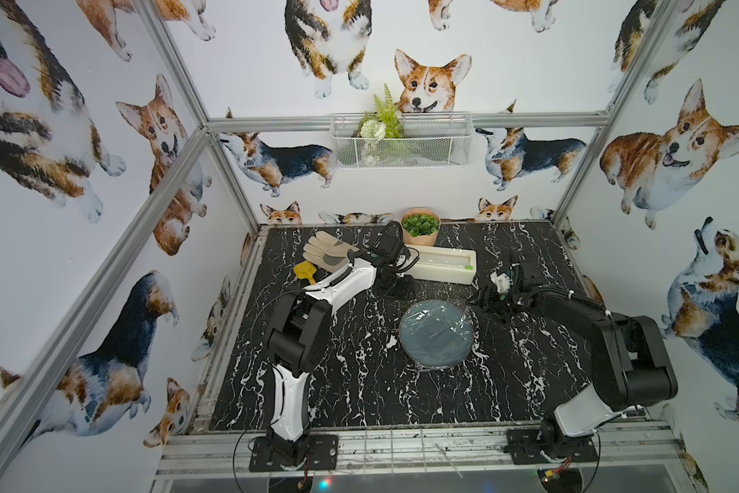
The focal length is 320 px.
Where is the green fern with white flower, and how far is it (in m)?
(383, 122), 0.835 m
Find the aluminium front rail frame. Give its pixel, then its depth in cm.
(628, 449), 76.7 cm
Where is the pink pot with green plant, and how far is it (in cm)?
(420, 226), 103.4 cm
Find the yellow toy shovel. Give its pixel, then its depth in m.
(304, 270), 1.088 m
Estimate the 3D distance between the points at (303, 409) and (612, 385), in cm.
54.3
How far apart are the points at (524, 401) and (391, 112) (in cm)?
82.7
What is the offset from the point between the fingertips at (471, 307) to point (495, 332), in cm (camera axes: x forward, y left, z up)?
1.5, -7.5, -7.7
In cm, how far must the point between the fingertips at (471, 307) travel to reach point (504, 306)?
13.4
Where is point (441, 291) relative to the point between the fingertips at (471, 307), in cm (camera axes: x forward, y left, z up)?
11.3, 7.2, 3.4
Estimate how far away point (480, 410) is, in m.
0.816
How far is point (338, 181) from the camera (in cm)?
113.9
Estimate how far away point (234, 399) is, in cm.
83.6
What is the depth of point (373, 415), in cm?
80.9
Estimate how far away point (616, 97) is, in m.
0.904
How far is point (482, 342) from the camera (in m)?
0.931
